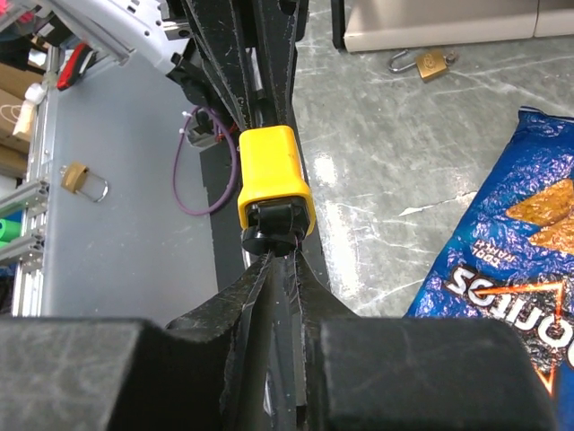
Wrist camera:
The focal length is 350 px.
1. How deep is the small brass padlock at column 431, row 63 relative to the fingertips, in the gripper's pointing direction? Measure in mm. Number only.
353
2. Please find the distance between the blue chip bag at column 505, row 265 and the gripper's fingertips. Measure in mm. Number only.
279
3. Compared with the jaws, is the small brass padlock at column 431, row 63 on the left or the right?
right
